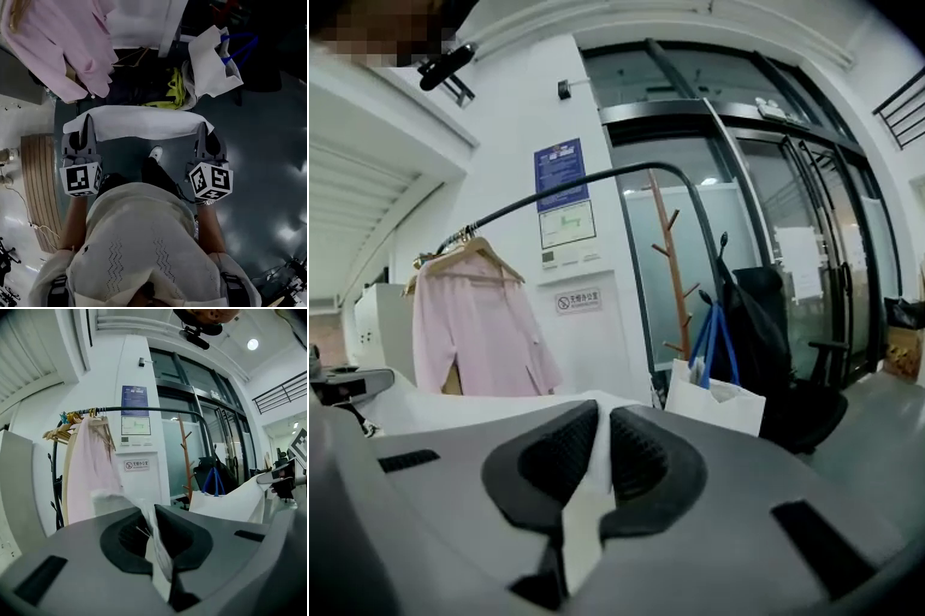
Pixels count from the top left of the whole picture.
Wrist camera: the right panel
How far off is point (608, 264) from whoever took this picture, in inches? It's 34.7 in away.
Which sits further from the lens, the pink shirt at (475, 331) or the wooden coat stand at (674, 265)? It would be the wooden coat stand.
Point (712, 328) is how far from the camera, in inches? 16.4 in.
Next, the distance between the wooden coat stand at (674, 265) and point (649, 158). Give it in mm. Roughly 1159 mm in a straight line.
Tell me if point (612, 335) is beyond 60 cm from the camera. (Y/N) Y.
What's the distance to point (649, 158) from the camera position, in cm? Roughly 125.4 cm from the viewpoint.
